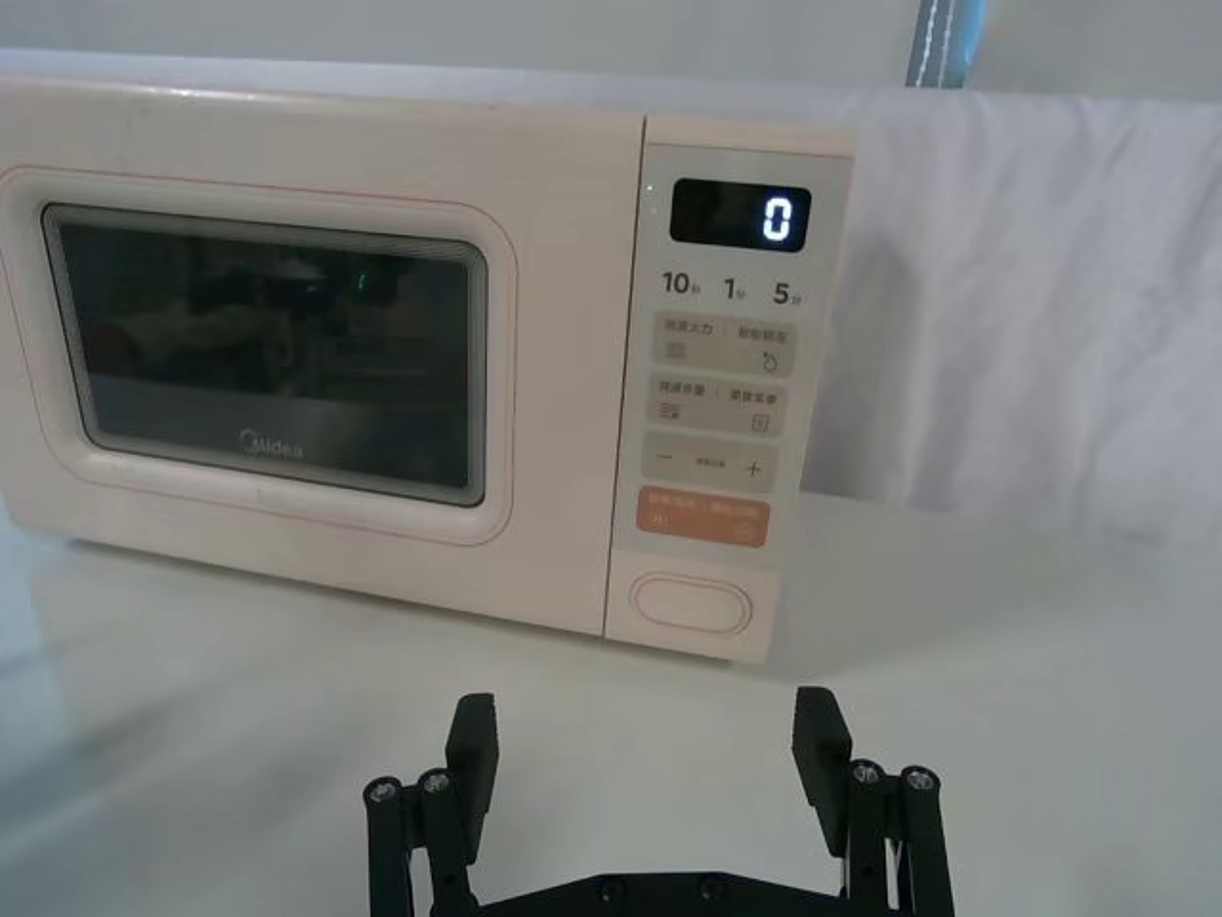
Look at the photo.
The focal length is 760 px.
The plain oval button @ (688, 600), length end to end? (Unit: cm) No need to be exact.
6 cm or so.
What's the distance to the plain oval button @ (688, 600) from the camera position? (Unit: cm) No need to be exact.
Estimated at 36 cm.
